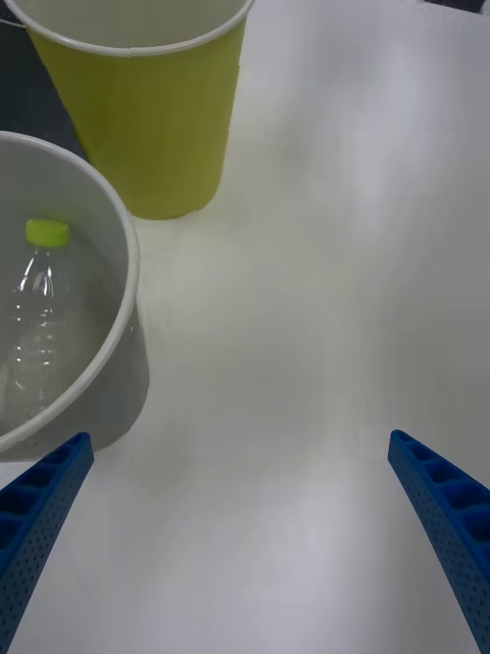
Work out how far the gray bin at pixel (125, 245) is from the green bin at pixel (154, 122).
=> Approximately 18.2 cm.
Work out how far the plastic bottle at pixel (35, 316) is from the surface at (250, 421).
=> Approximately 25.5 cm.
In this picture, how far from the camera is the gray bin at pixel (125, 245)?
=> Approximately 23.7 cm.
